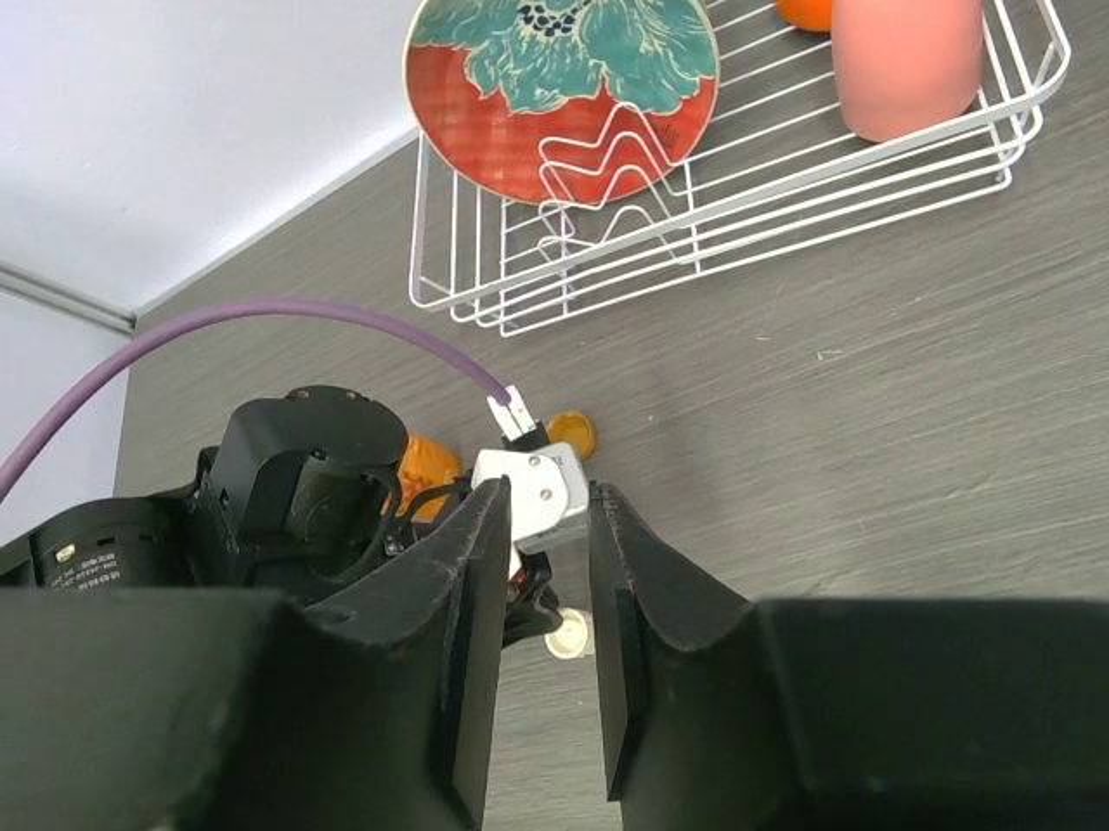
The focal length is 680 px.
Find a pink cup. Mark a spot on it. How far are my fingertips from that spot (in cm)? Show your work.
Where the fingertips would meet: at (544, 496), depth ~ 14.9 cm
Pink cup: at (907, 56), depth ~ 37.8 cm
Forward = object depth - fingertip depth = 37.8 - 14.9 = 22.9 cm
Right of the fingertips ~ 20.0 cm
Down from the fingertips ~ -22.0 cm
Total distance = sqrt(forward**2 + right**2 + down**2) = sqrt(22.9**2 + 20.0**2 + (-22.0)**2) = 37.5 cm
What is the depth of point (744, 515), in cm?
44.0
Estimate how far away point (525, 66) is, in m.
0.47
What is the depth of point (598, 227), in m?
0.56
